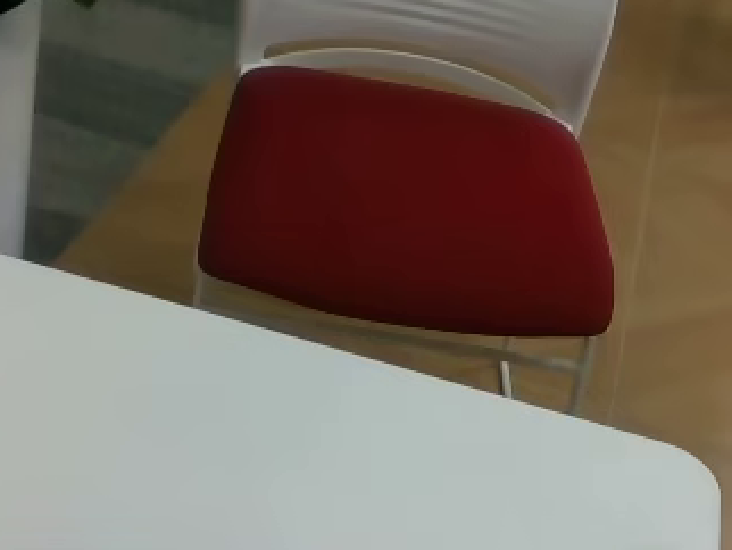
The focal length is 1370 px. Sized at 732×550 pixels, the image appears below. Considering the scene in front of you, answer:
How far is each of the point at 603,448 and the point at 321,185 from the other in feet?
2.213

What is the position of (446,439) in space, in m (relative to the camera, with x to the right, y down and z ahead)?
(0.036, 0.074, 0.612)

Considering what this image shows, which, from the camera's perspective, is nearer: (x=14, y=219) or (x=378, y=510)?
(x=378, y=510)

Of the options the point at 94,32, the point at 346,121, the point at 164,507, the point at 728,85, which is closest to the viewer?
the point at 164,507

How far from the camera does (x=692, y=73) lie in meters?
2.819

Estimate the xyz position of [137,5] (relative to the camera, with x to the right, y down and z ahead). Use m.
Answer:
(-0.380, -0.450, 2.367)

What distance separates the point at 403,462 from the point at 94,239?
124.4cm

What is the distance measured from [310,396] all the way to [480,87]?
0.855 m

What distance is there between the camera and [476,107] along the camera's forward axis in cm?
144.5

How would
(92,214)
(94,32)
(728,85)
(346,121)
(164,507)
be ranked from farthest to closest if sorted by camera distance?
(728,85) > (94,32) > (92,214) > (346,121) > (164,507)

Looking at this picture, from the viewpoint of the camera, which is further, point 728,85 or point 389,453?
point 728,85

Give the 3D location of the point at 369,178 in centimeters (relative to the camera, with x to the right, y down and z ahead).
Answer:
(0.3, -9.0, 128.9)

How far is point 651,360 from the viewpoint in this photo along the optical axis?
1941 mm

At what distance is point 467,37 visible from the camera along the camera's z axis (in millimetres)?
1387

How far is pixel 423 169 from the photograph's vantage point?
4.327ft

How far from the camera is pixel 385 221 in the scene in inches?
48.46

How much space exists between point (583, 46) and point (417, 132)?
0.635ft

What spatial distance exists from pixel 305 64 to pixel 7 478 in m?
0.957

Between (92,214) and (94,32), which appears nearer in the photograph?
(92,214)

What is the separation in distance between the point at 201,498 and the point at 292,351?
110 mm

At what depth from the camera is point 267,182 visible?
1.252 m

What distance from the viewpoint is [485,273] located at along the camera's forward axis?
1.204 meters

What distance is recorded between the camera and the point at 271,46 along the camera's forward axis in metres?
1.415
